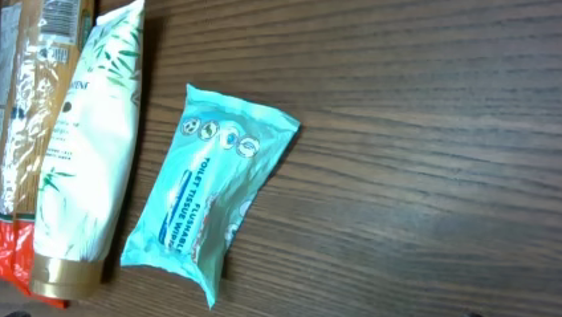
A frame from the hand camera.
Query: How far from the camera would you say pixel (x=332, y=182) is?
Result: Close to 26.3 centimetres.
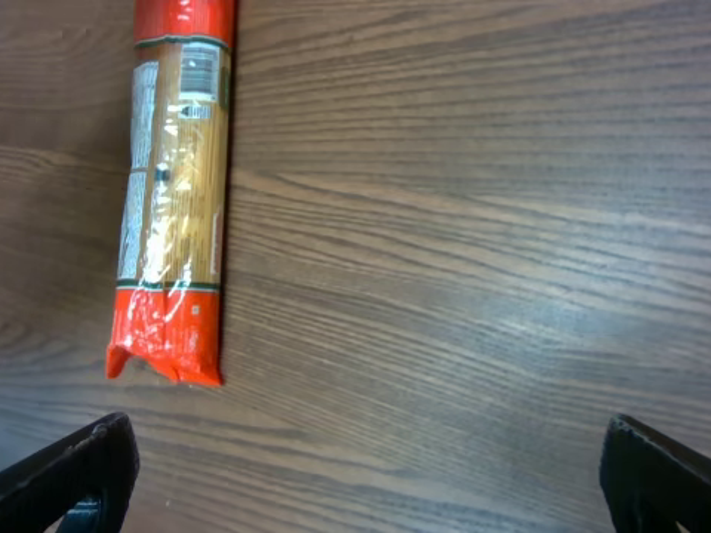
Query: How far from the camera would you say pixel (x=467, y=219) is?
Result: Close to 28.1 centimetres.
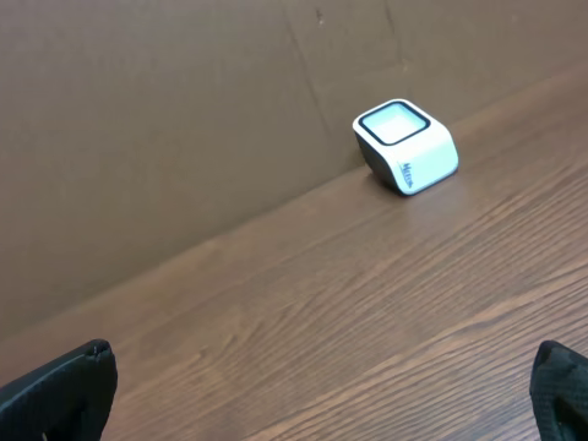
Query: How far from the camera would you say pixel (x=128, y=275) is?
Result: Close to 67.1 centimetres.
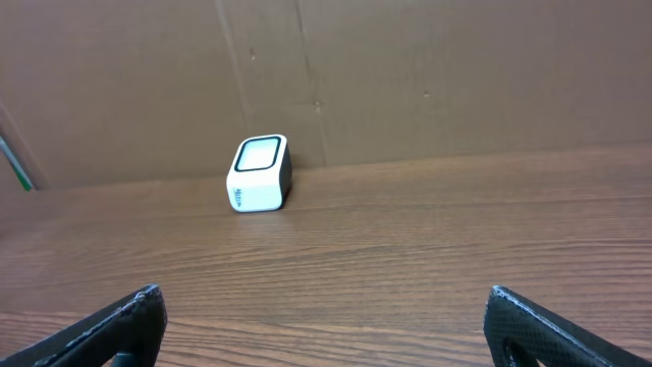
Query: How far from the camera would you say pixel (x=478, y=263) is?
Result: Close to 35.0 centimetres.
